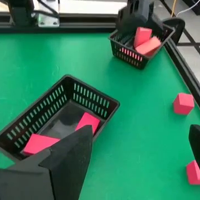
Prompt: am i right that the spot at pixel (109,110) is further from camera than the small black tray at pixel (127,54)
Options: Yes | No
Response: No

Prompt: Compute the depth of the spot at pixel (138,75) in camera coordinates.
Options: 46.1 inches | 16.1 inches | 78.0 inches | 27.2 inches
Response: 16.1 inches

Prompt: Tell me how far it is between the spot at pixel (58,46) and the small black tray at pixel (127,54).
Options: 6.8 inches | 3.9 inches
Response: 6.8 inches

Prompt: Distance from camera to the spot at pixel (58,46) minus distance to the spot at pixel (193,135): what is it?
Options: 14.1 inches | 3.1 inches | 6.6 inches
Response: 14.1 inches

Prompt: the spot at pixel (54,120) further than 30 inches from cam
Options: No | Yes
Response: No

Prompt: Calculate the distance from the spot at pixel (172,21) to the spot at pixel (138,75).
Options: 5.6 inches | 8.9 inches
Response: 8.9 inches

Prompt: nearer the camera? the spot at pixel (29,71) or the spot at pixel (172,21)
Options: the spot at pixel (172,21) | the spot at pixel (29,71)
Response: the spot at pixel (29,71)

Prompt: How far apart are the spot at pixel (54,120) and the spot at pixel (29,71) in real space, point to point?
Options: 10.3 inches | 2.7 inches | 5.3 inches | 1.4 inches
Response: 5.3 inches

